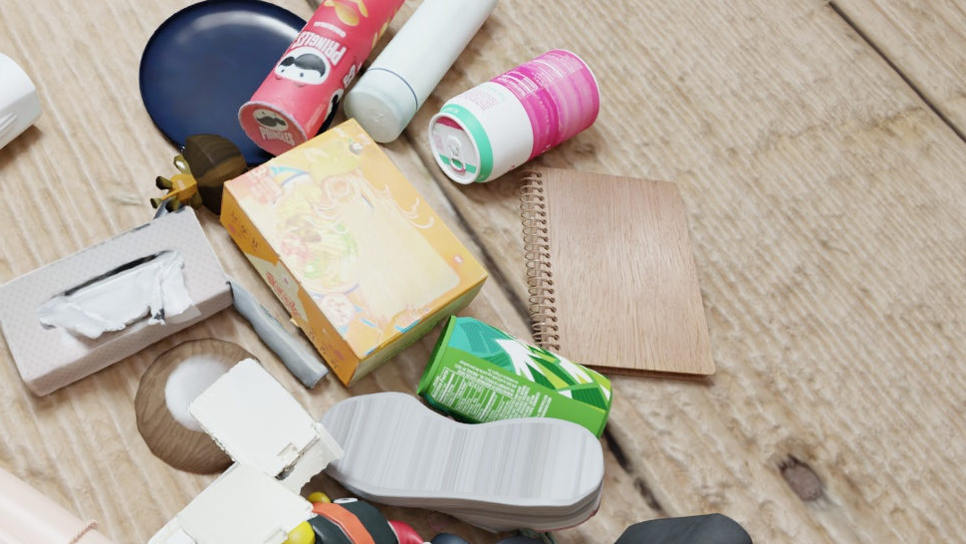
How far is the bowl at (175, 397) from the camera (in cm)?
74.4
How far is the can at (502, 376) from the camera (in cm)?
76.2
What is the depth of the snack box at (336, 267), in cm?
80.3
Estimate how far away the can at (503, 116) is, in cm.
90.6
